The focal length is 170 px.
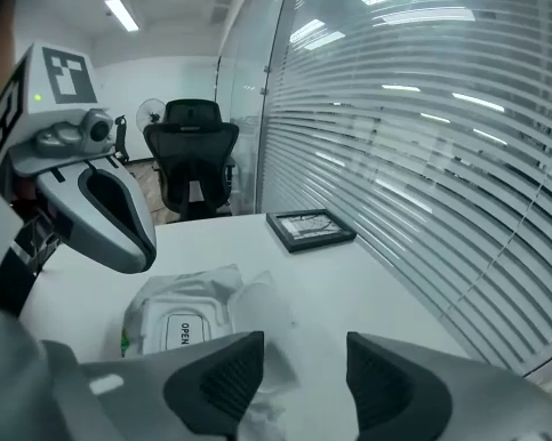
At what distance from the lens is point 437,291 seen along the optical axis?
19.4cm

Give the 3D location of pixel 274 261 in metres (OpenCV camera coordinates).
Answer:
(-0.003, 0.065, 0.275)

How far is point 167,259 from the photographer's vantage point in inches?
9.98

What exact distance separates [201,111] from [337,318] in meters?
1.21

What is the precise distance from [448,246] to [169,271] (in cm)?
42.9

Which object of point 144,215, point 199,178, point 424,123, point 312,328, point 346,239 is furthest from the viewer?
point 199,178

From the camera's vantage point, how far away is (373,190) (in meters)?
0.33

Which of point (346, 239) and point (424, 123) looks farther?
point (346, 239)

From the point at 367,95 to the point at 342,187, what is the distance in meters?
0.23

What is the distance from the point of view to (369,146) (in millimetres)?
329

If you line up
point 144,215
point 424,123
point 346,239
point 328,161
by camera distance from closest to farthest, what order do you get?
point 144,215
point 424,123
point 346,239
point 328,161

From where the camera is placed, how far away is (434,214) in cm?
21.3

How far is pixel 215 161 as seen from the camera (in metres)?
1.23

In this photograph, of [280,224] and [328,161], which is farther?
[328,161]

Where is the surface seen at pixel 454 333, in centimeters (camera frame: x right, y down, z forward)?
(27.6, 17.0, 14.8)

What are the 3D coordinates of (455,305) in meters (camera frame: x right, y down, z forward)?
(0.277, 0.125, 0.162)

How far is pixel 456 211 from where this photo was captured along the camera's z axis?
18.0 centimetres

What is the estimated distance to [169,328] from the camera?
4.54 inches

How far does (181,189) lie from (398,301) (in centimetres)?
146.2

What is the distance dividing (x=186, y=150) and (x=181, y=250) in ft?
3.37

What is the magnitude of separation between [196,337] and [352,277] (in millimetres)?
239

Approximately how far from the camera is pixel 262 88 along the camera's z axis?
2.642 ft

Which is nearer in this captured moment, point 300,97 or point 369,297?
point 369,297
